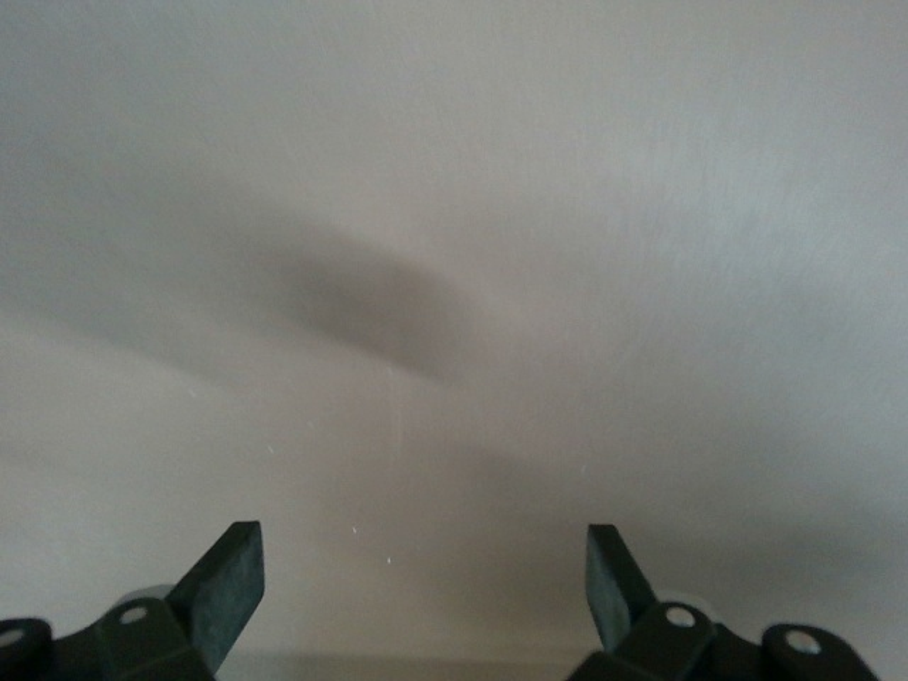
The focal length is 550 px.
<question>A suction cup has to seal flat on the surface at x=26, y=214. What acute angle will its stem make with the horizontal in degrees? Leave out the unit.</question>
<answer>90</answer>
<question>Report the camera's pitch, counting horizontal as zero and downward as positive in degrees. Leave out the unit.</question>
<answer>67</answer>
